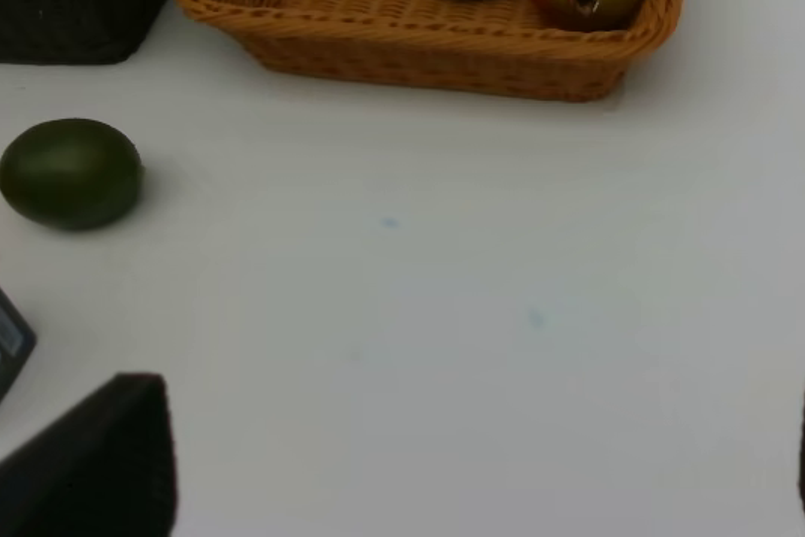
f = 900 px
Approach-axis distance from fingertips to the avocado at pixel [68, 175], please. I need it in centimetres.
35.0

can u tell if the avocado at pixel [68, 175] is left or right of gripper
left

